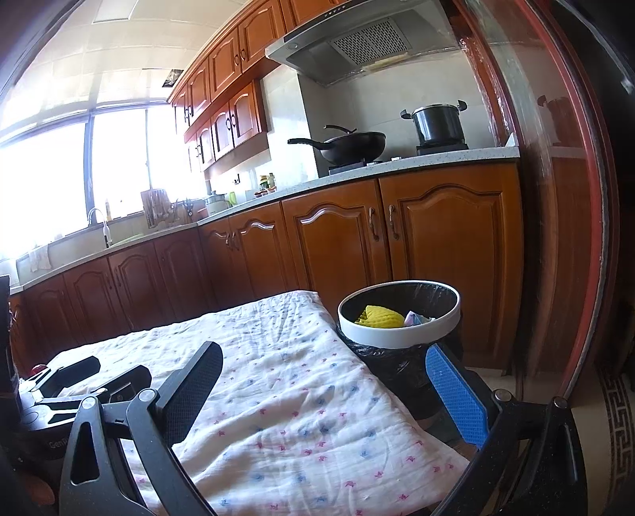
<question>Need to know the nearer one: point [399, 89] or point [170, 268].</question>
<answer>point [399, 89]</answer>
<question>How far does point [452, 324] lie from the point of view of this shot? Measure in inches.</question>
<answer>11.7 inches</answer>
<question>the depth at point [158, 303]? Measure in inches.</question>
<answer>54.4 inches</answer>
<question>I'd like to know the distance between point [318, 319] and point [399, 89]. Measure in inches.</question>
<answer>51.0 inches</answer>
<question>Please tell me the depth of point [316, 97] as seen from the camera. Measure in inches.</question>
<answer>46.3 inches</answer>
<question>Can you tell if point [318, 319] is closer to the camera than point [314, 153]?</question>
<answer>yes</answer>
